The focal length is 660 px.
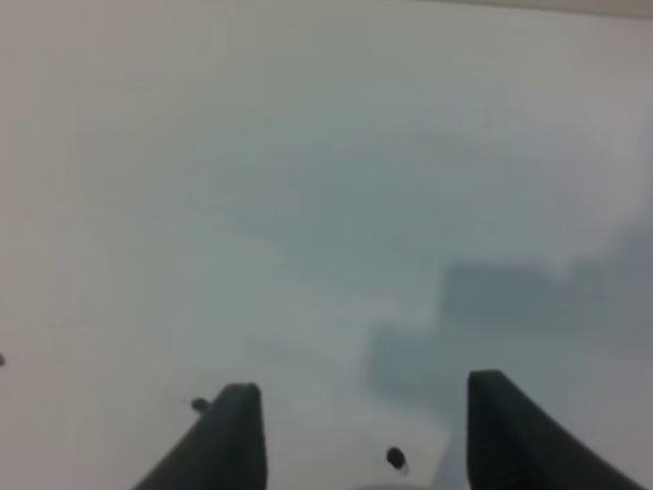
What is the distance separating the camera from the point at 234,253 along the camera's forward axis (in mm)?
266

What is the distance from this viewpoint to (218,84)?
0.295 metres

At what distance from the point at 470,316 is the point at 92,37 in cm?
22.0

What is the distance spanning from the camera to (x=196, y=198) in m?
0.278

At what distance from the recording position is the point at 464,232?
0.252 metres

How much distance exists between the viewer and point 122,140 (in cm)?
29.5

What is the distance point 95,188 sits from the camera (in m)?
0.289

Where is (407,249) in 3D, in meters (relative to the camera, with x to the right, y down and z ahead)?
(0.031, 0.002, 0.254)

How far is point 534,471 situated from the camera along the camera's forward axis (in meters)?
0.088

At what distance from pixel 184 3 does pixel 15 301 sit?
0.508 feet

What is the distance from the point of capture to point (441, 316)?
0.798 feet

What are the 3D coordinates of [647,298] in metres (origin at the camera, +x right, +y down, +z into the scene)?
(0.114, 0.019, 0.235)

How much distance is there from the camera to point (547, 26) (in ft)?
0.906

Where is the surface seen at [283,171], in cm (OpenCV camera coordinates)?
(-1.8, -3.1, 27.5)

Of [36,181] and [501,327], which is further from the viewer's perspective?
[36,181]

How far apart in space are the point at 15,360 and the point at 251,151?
12.7cm

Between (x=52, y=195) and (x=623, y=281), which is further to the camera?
(x=52, y=195)

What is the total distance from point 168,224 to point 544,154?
0.508 ft

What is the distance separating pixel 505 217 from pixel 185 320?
131 millimetres

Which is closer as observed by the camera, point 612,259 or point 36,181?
point 612,259
